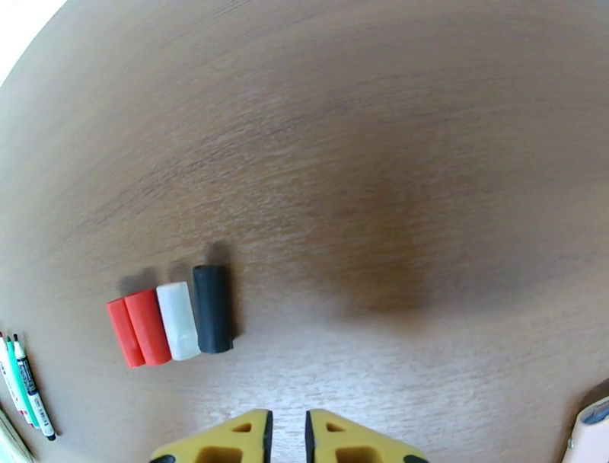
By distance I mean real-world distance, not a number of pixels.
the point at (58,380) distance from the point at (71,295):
112 millimetres.
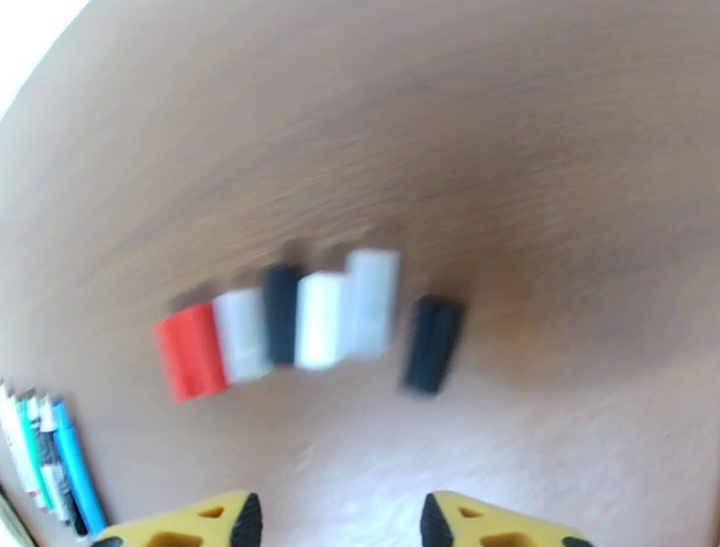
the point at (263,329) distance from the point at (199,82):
131 millimetres.
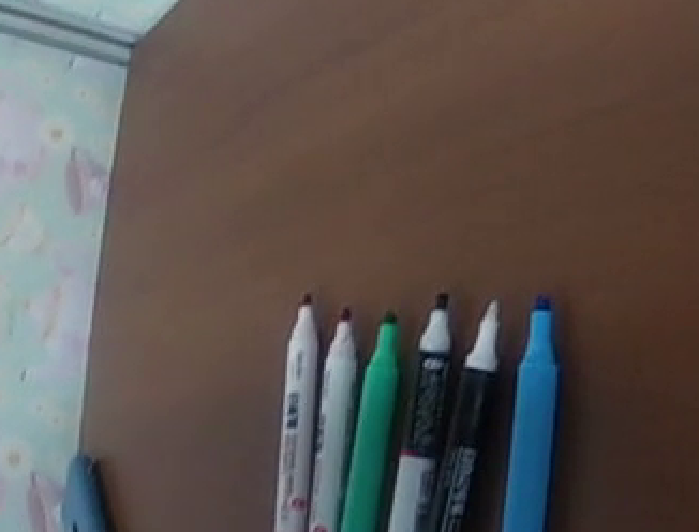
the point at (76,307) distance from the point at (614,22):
641 millimetres.
